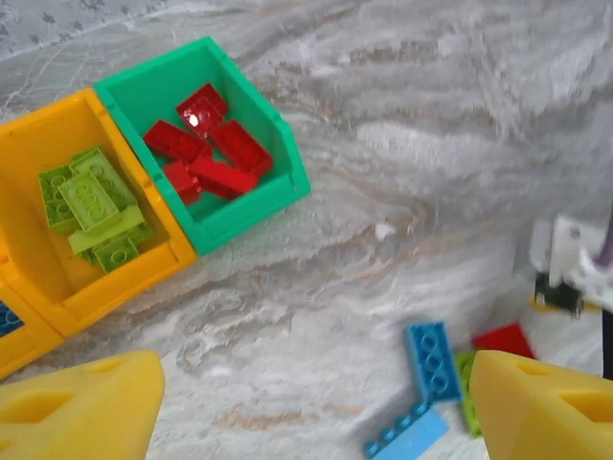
If the robot visits the blue lego at [426, 342] first and then the blue brick at [7, 320], which way does it travel between them, left or right?

left

If a scanner swept across the photo starting from its left edge, which would it reach first, the blue brick at [7, 320] or the blue lego at [426, 342]?

the blue brick

